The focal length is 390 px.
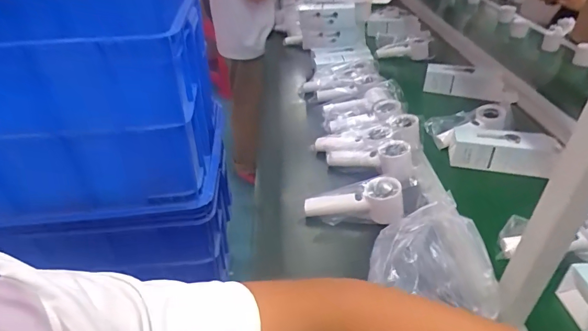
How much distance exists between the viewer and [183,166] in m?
0.74

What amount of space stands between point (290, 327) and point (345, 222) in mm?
363

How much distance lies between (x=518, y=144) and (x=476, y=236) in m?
0.38

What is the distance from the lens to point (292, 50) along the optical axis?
1553 mm

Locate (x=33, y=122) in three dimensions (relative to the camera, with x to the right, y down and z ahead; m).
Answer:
(-0.441, -0.072, 0.657)

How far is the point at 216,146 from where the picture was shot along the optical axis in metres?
0.95

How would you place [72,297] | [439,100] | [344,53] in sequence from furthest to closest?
[344,53] → [439,100] → [72,297]

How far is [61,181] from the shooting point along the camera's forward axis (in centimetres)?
71.0

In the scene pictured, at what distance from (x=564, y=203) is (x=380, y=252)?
0.650 ft

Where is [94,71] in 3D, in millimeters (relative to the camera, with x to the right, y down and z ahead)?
(-309, -145, 602)

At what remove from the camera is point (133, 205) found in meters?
0.75

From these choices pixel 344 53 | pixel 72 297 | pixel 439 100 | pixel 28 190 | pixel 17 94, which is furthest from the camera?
pixel 344 53

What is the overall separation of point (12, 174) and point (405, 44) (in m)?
1.15

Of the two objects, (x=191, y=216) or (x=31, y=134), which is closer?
(x=31, y=134)

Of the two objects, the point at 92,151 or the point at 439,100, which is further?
the point at 439,100

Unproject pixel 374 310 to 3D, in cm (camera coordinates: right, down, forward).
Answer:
(6.2, 11.1, 29.7)

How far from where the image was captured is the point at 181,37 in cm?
63.4

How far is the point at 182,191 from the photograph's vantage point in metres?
0.77

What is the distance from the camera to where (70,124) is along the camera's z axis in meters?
0.66

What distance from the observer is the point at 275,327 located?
298 millimetres

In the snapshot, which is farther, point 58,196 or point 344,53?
point 344,53

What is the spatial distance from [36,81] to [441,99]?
3.158 feet

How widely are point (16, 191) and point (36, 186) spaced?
34 mm
